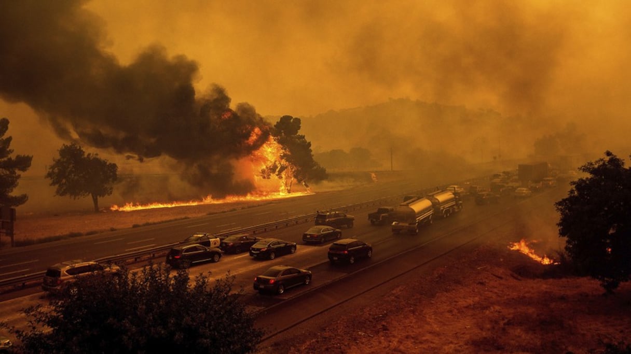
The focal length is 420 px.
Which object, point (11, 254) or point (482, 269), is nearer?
point (482, 269)

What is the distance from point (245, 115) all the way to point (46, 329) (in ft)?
207

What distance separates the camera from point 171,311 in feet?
26.9

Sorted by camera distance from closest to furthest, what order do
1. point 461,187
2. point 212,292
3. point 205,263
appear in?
point 212,292 < point 205,263 < point 461,187

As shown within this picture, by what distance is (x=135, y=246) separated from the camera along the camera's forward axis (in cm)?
3325

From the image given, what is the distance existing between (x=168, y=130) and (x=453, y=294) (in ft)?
190

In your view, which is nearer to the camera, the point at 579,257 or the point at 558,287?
the point at 579,257

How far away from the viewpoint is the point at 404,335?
1564 cm

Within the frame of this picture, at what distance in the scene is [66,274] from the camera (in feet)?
66.1

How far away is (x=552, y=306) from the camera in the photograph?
731 inches

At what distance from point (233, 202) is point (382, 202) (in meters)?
24.5

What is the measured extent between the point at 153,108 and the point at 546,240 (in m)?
57.9

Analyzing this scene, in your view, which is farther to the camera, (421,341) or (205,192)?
(205,192)

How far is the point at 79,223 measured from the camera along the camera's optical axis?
49250 mm

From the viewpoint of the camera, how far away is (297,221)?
42.4 meters

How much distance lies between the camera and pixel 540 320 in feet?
55.0

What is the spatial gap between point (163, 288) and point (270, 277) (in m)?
11.4

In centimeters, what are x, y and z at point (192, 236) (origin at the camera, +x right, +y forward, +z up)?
(-888, 3044, -430)

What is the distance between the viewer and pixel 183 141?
6962 cm

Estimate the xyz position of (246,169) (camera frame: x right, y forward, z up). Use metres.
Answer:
(-12.65, 77.69, 1.34)

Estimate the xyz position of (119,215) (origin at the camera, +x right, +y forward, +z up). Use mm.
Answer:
(-25337, 54469, -5021)

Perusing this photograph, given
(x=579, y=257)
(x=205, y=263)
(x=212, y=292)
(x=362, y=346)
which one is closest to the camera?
(x=212, y=292)

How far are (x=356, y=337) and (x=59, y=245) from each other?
2995cm
